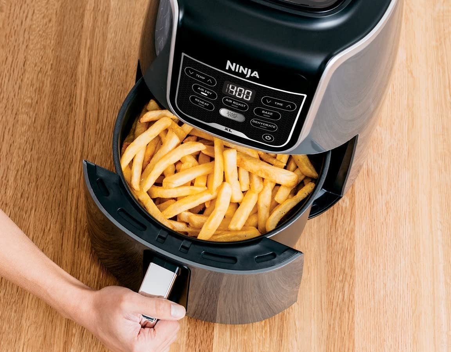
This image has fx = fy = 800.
Could you estimate how far the air fryer basket at pixel column 136, row 109 is from the camera?
1: 58.5 cm
2: 87.9 cm
3: 131.9 cm

2

Could you estimate how far the silver metal accent at pixel column 156, row 286 is from the camera?
1: 78.8 cm
2: 38.0 cm
3: 163.3 cm

1

Could you estimate how far the pile of french fries at pixel column 210, row 179 is from the camera?
1: 20.5 cm
2: 85.3 cm
3: 41.8 cm
4: 174.3 cm

2

Could you estimate how far the control panel at pixel column 237, row 104 is from the camera?
1: 159.8 cm
2: 75.5 cm

2

Could you estimate how far the surface at column 159, row 268 is from the camera?
1: 78.3 cm
2: 36.2 cm

1

